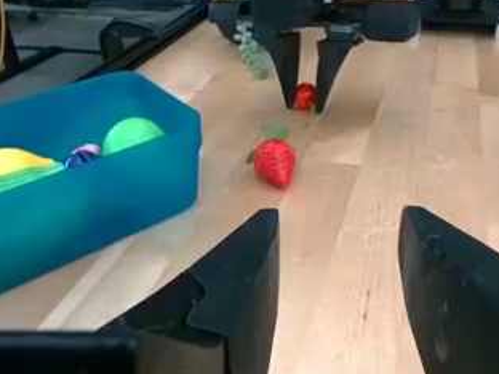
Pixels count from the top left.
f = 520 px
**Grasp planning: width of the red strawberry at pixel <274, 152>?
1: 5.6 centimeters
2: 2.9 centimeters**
2

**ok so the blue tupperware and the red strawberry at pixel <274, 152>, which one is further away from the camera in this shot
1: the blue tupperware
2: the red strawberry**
2

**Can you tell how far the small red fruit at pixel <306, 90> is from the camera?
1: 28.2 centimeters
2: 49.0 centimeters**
2

